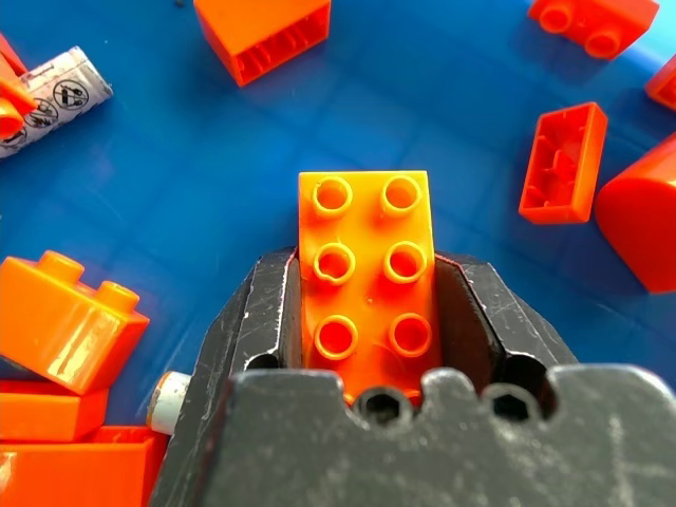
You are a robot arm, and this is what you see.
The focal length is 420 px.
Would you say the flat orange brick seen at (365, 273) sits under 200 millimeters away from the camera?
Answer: Yes.
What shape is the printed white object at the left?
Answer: It is shaped like a cylinder.
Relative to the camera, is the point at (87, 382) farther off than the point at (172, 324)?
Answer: No.
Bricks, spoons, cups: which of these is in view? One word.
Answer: Bricks
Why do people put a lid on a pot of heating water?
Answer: A lid traps heat, so the water boils sooner.
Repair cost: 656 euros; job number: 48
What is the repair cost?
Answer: 656 euros
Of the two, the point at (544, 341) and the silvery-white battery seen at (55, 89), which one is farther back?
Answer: silvery-white battery seen at (55, 89)
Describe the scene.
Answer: A black gripper is closed around an orange toy brick with round studs. More orange and red pieces lie around it on a blue surface. A white cylinder with dark printed symbols is at the left.
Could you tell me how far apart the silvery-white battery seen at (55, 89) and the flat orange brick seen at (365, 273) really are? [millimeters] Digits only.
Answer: 99
